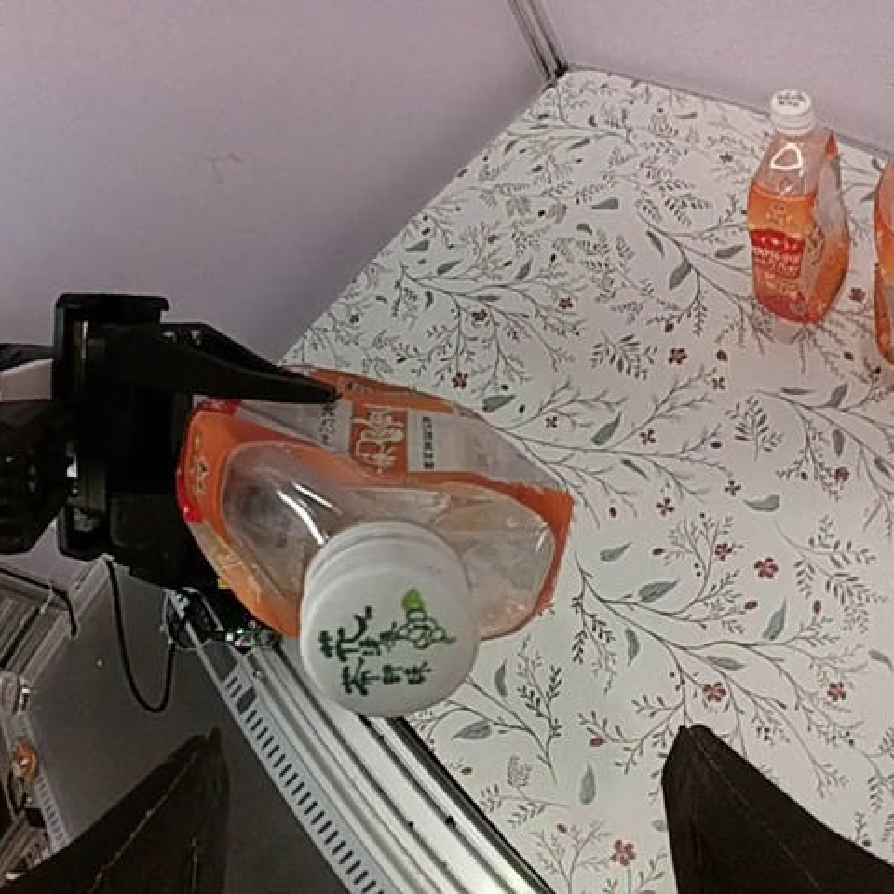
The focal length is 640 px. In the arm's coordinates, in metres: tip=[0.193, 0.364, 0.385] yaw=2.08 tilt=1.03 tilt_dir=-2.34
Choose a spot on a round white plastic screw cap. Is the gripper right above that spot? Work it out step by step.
Round white plastic screw cap: at (386, 621)
Where the gripper would land: (680, 757)
Error right in the image ≈ -0.003 m
Error up in the image ≈ 0.023 m
Image right, in the arm's axes = (cos(yaw), sin(yaw)) = (cos(2.08), sin(2.08)) = (-0.487, 0.873)
Image up, in the arm's axes = (-sin(yaw), cos(yaw)) = (-0.873, -0.487)
Move = error right · image right + error up · image up = -0.003 · (-0.487, 0.873) + 0.023 · (-0.873, -0.487) = (-0.019, -0.014) m
New position = tip + move = (0.193, 0.364) + (-0.019, -0.014) = (0.174, 0.350) m
Length of the move = √((-0.019)² + (-0.014)²) = 0.024 m
Lined up (within 0.02 m)? 0.024 ≥ 0.02, so no
